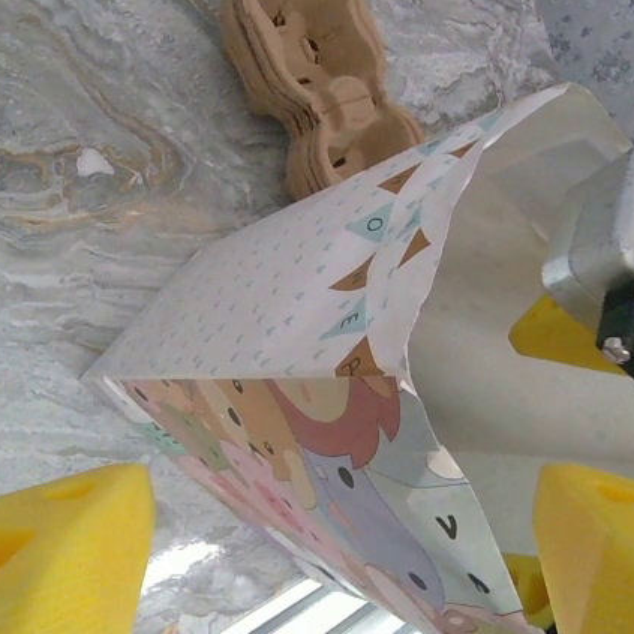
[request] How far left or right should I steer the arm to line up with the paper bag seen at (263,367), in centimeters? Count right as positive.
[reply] -2.3
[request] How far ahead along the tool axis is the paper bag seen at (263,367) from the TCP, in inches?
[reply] 2.7
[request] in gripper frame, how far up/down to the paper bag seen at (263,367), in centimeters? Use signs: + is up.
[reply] -2.4
